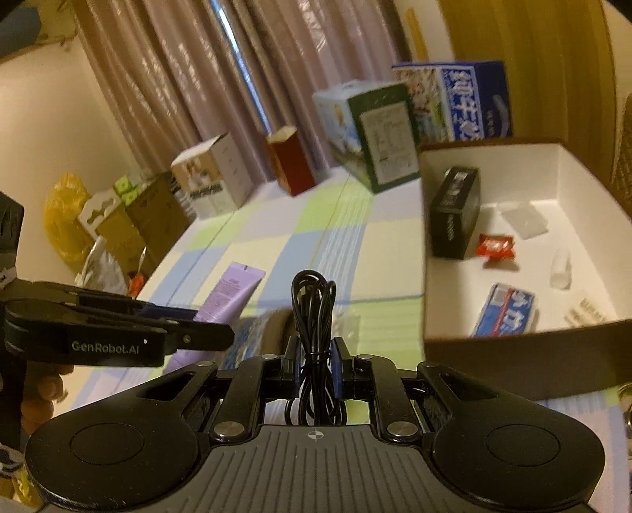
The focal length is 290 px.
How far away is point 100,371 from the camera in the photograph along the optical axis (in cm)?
43.7

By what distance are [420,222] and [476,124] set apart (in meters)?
0.222

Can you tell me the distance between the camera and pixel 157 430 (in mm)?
51

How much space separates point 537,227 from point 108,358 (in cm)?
49.3

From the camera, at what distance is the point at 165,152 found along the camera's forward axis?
64.89 inches

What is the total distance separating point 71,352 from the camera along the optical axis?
0.316 ft

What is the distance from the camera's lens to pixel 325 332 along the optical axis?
138 mm

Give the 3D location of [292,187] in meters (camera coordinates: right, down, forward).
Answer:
(-0.051, -0.198, 0.657)

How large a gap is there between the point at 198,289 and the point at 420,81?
619 millimetres

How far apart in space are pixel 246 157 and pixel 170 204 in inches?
19.57

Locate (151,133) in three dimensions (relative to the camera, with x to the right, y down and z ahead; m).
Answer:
(-1.074, -0.919, 1.567)

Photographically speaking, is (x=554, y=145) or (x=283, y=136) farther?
(x=283, y=136)

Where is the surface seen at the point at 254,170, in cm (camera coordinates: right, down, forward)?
(-34.6, -58.5, 158.9)

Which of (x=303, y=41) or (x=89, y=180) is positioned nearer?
(x=303, y=41)

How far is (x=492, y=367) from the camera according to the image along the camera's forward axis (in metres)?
0.174

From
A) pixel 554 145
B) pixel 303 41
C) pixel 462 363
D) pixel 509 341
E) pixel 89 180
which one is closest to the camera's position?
pixel 509 341

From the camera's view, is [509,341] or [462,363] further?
[462,363]

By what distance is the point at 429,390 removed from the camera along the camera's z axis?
75mm

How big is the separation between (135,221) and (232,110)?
77.5cm

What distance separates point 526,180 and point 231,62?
1.437m

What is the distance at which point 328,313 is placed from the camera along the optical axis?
14.5 cm

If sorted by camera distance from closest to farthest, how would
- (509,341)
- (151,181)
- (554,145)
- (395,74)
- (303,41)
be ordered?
(509,341), (554,145), (395,74), (303,41), (151,181)

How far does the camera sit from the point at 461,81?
1.294 ft
